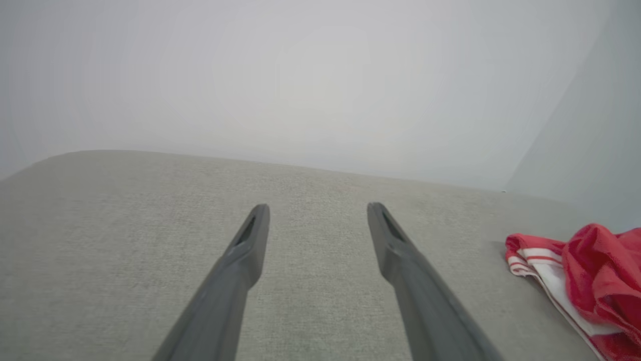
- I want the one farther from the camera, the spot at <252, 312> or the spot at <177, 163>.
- The spot at <177, 163>
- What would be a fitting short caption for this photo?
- Gripper over a mostly bare grey surface
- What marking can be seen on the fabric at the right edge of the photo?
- It has red and white stripes along part of it.
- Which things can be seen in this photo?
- Gripper fingers, grey surface, pale walls, red-and-white cloth
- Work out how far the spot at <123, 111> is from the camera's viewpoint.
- About 0.458 m
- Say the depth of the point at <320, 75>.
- About 0.480 m
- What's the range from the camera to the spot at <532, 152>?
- About 0.674 m
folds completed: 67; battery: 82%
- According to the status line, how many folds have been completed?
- 67 folds
